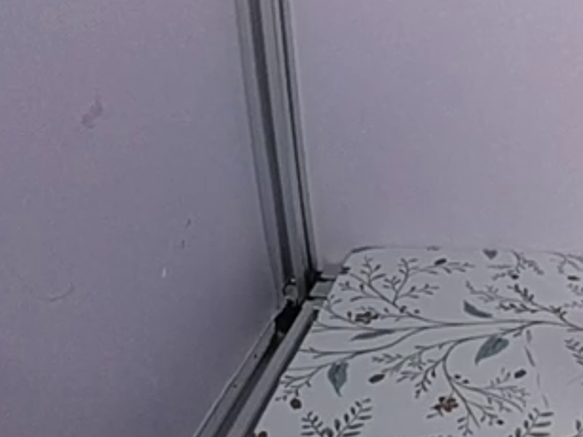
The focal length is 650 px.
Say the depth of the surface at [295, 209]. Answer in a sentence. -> The surface at [295, 209] sits about 52.8 cm away.
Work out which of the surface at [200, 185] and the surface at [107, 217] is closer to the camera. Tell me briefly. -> The surface at [107, 217], I think.
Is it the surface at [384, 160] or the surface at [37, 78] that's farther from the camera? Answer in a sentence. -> It's the surface at [384, 160].
